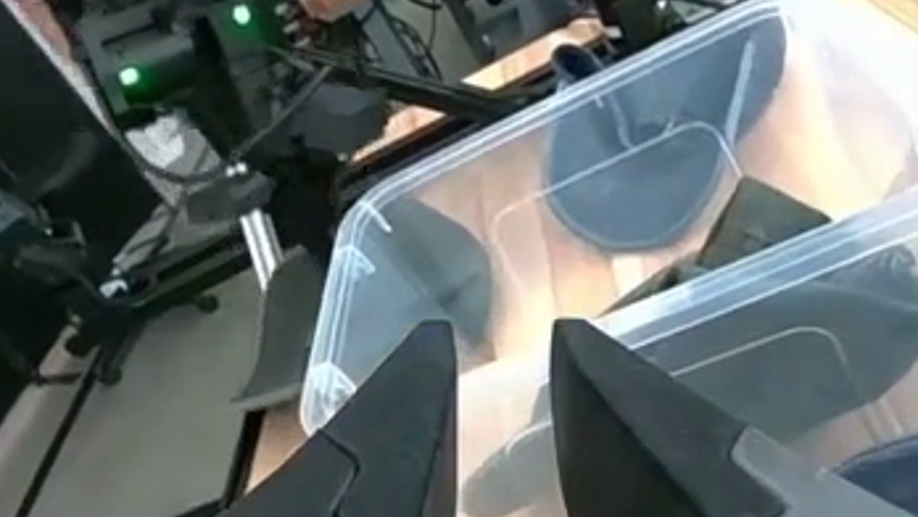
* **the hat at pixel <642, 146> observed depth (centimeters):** 44.4
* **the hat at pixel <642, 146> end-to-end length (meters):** 0.124
